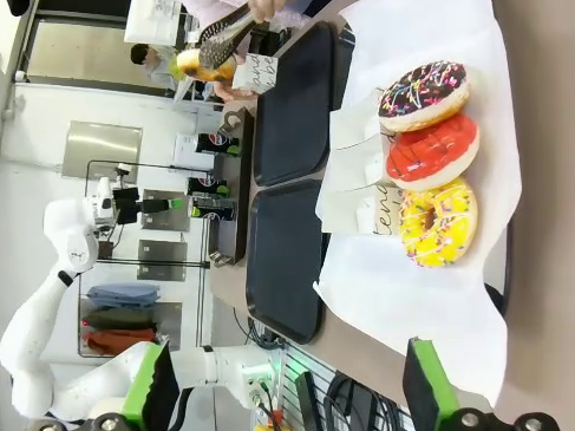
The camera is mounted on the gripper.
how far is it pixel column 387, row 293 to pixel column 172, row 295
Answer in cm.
about 424.9 centimeters
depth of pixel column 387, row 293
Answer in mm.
about 430 millimeters
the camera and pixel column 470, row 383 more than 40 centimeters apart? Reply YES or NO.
NO
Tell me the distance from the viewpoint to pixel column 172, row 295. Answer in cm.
about 439.7 centimeters
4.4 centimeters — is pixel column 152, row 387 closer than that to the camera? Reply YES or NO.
NO
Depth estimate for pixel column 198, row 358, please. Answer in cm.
about 108.4 centimeters
